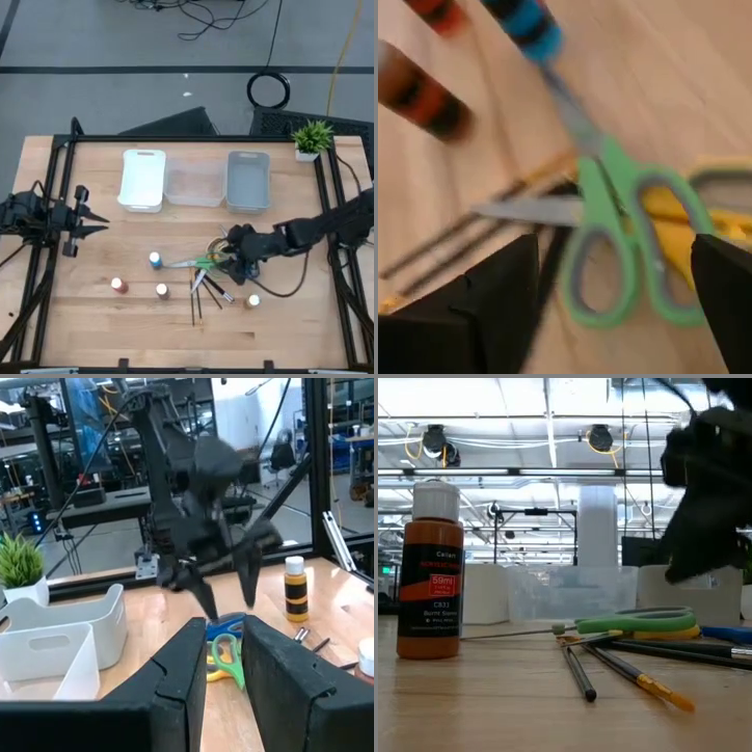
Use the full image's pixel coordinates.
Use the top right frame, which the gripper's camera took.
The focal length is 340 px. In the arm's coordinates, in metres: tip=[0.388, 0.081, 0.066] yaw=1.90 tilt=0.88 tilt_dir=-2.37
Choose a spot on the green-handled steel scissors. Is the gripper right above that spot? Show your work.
Green-handled steel scissors: pixel (611, 234)
Spot straight below the gripper: (659, 273)
Gap right in the image ~ -0.021 m
Gap up in the image ~ 0.020 m
Image right, in the arm's axes = (cos(yaw), sin(yaw)) = (cos(1.90), sin(1.90)) = (-0.323, 0.946)
Image up, in the arm's axes = (-sin(yaw), cos(yaw)) = (-0.946, -0.323)
Move = gap right * image right + gap up * image up = -0.021 * (-0.323, 0.946) + 0.020 * (-0.946, -0.323) = (-0.012, -0.026) m
Goal = tip + move = (0.388, 0.081) + (-0.012, -0.026) = (0.376, 0.055) m
Distance to move = sqrt((-0.012)**2 + (-0.026)**2) = 0.029 m
Lined up (within 0.02 m)? 0.029 >= 0.02, so no
